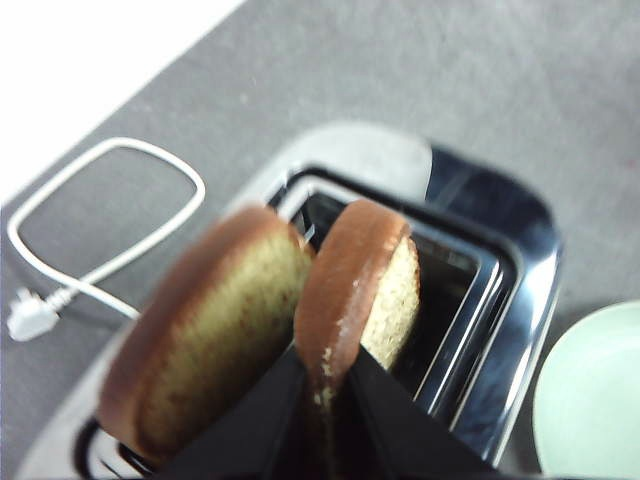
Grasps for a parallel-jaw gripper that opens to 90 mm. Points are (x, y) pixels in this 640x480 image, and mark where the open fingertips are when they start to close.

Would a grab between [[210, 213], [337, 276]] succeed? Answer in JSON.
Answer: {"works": true}

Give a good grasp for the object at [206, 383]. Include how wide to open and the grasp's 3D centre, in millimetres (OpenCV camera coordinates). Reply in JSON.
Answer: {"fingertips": [[154, 275], [269, 375]], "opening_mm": 68, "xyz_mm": [-47, 32, 180]}

